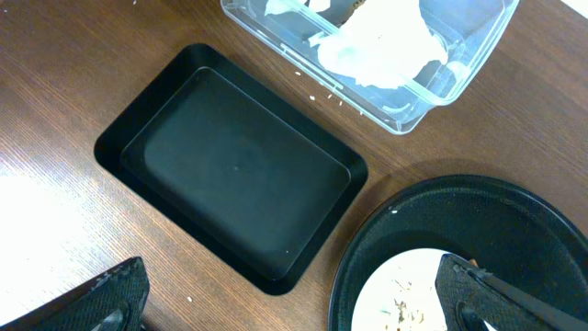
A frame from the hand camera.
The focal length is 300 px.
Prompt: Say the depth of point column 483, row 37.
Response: Around 35.2 cm.

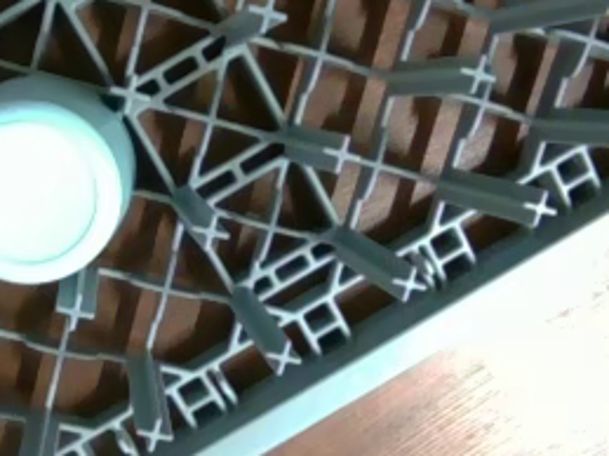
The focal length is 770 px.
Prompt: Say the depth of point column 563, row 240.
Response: Around 36.7 cm.

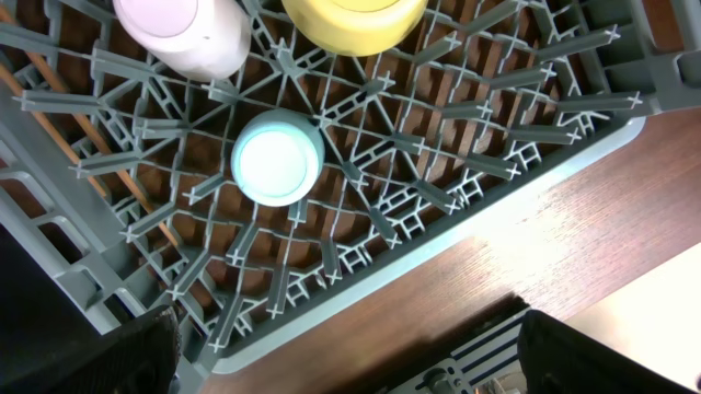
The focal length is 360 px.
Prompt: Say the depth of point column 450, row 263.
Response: Around 38.2 cm.

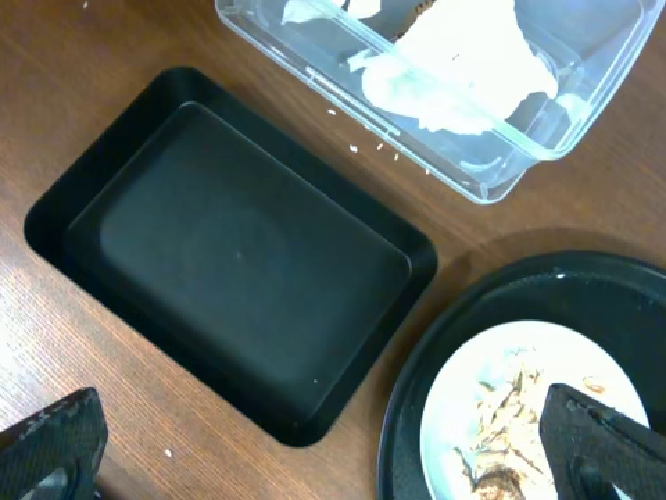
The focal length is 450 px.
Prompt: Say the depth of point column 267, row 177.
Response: Around 39.0 cm.

